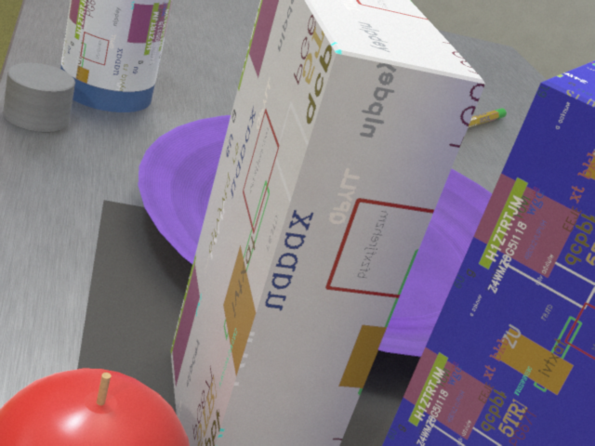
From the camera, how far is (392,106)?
21.8 cm

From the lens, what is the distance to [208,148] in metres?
0.513

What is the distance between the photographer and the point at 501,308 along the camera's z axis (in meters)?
0.212

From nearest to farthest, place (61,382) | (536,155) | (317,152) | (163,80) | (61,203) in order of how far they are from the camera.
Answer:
1. (536,155)
2. (317,152)
3. (61,382)
4. (61,203)
5. (163,80)

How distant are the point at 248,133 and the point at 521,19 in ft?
10.187

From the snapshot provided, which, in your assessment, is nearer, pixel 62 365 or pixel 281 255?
pixel 281 255

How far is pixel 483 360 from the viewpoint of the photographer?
0.219m

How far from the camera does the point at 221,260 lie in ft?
0.973

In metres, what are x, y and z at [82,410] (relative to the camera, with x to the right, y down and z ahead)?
(-0.060, 0.053, 0.244)

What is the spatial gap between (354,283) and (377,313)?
0.046 feet

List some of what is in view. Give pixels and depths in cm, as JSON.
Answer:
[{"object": "cylinder", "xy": [38, 97], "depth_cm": 49.5}]

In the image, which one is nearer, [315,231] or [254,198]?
[315,231]

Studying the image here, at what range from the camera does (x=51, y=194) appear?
45.2 centimetres

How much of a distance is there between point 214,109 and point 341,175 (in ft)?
1.286

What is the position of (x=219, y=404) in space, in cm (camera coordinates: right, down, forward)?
(-2.4, 5.7, 27.1)

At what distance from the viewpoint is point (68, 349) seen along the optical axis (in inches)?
13.92

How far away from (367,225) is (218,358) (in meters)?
0.077

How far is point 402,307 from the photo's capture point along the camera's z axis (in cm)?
44.1
